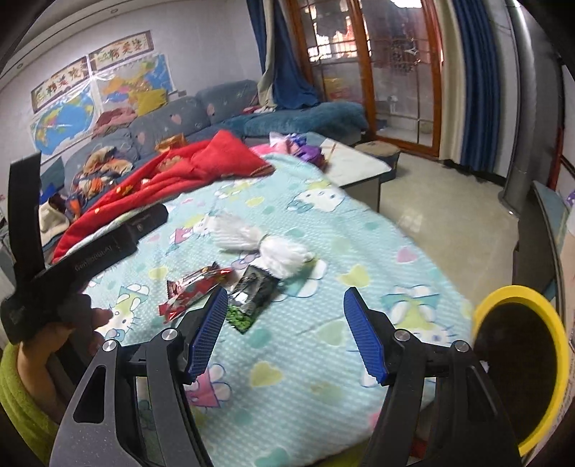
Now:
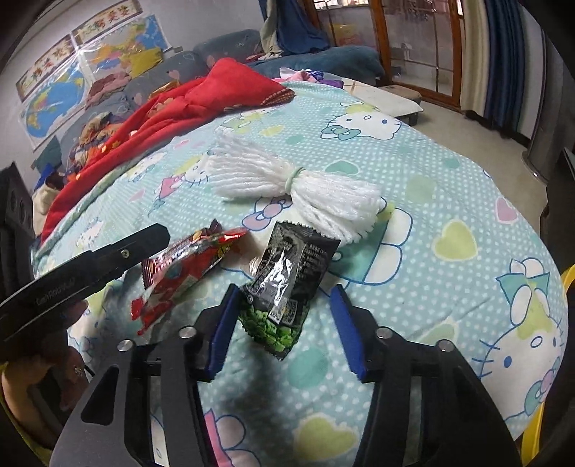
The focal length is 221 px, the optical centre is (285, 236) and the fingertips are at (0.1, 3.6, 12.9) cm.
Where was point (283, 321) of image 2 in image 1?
[246, 313]
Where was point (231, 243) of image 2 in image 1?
[224, 275]
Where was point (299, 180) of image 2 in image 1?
[264, 242]
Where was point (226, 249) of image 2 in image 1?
[221, 278]
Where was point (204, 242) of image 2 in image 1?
[208, 274]
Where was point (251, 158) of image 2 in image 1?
[237, 226]
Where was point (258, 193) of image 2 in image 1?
[241, 248]
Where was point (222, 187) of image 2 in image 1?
[219, 242]
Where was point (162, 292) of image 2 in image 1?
[182, 300]
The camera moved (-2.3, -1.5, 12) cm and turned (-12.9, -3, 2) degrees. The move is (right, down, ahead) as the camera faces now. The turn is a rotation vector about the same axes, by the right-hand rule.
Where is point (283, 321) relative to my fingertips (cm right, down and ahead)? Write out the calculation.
Match in image 1: (246, 313)
Lens distortion: small
With the camera's turn undone = (246, 313) rotated by (12.9, 3, -2) degrees = (261, 261)
Parallax in y = 261 − 321 = -60 px
Pixels from centre = 261 − 236 = 25 px
Depth = (focal length × move down − pixels from centre × move ahead) ÷ parallax = (221 × (-1.5) − 25 × 12) ÷ (-60) = (-331.5 − 300) ÷ (-60) = -631.5 ÷ (-60) = 10.5 cm
Right of the camera ≈ -0.1 cm
Down from the camera ≈ 4.3 cm
From the fingertips = (right, down, depth) − fingertips = (-0.1, 4.3, 10.5) − (0.1, 3.6, 12.9) = (-0.2, 0.7, -2.4) cm
Between the fingers? yes
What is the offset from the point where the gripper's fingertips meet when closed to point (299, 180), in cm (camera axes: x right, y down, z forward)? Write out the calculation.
Match in image 1: (264, 242)
Lens distortion: small
With the camera's turn undone = (264, 242) rotated by (12.9, 3, -2) degrees = (275, 192)
Parallax in x = 275 − 299 = -24 px
Pixels from centre = 275 − 285 = -10 px
Depth = (focal length × move right − pixels from centre × move ahead) ÷ parallax = (221 × (-2.3) − (-10) × 12) ÷ (-24) = (-508.3 − (-120)) ÷ (-24) = -388.3 ÷ (-24) = 16.2 cm
Right of the camera = (x − centre x) × depth ÷ focal length = (299 − 285) × 16.2 ÷ 221 = 1.0 cm
Down from the camera = (y − centre y) × depth ÷ focal length = (180 − 236) × 16.2 ÷ 221 = -4.1 cm
From the fingertips = (right, down, depth) − fingertips = (1.0, -4.1, 16.2) − (0.1, 3.6, 12.9) = (0.9, -7.7, 3.3) cm
Between the fingers? no
